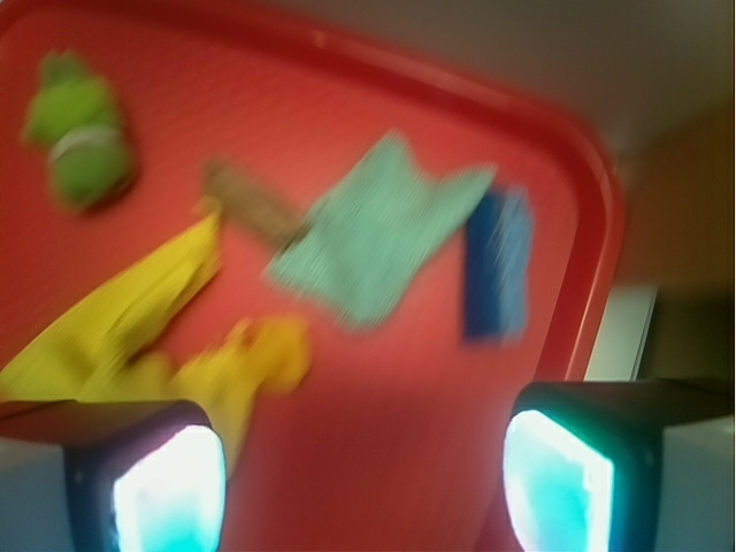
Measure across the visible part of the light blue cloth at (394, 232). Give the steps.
Actual size ≈ 6.3 cm
Endpoints: (337, 186), (428, 259)
Size in the image = √((428 − 337)² + (259 − 186)²) = 117 px
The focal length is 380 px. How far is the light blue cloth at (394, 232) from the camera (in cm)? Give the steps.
Depth = focal length × actual size ÷ size in the image = 380 × 6.3 ÷ 117 = 20.5 cm
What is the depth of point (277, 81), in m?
0.211
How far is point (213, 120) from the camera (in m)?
0.207
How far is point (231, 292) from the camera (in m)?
0.199
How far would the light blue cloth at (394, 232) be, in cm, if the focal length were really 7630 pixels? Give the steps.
Depth = focal length × actual size ÷ size in the image = 7630 × 6.3 ÷ 117 = 410.8 cm
